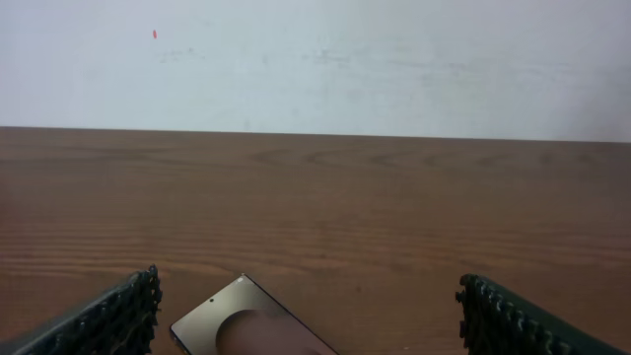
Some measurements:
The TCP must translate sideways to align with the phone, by six centimetres left.
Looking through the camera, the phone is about twenty-five centimetres away.
